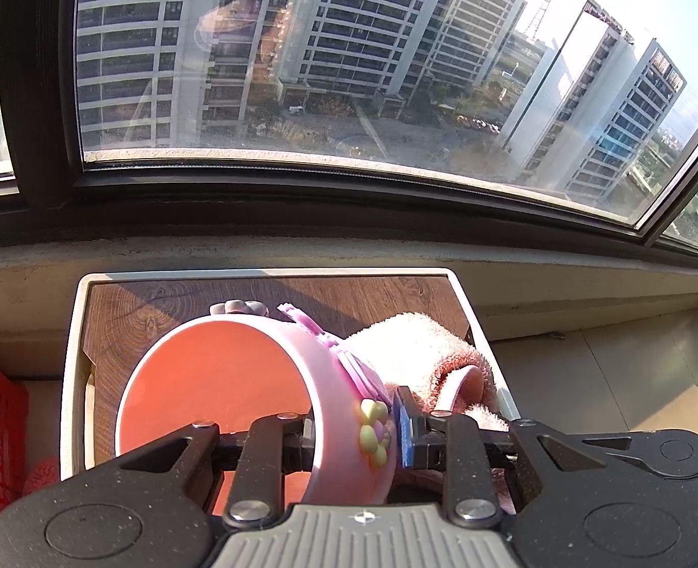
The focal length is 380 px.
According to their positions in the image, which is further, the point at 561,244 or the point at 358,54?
the point at 561,244

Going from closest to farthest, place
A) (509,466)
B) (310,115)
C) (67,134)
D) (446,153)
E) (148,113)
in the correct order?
(509,466), (67,134), (148,113), (310,115), (446,153)

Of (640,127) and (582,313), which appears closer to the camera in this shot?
(640,127)

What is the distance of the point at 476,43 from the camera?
362 mm

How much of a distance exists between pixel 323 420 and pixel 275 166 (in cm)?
35.6

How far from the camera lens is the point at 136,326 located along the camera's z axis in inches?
11.19

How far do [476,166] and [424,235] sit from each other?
0.440 feet

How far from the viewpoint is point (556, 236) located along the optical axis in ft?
1.86

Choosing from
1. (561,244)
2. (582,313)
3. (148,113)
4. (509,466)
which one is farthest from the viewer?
(582,313)

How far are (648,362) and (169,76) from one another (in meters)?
1.21

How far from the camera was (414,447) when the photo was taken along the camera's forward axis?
0.308 feet

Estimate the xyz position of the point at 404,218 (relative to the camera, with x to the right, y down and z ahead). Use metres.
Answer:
(0.067, -0.079, 0.459)

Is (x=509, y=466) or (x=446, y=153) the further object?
(x=446, y=153)

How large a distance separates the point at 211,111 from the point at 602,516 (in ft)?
1.39

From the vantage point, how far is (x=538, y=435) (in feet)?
0.27

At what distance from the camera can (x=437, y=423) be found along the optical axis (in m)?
0.10

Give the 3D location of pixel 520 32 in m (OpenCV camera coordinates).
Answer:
(0.200, -0.304, 0.355)

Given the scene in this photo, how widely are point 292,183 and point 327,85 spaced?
0.11 meters

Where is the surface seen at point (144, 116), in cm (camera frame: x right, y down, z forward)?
(-21.1, -17.4, 33.0)

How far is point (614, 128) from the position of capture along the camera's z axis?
0.49 meters

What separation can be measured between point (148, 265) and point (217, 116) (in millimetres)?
170

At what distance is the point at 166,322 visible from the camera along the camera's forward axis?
0.29m

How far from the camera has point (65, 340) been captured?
373 mm
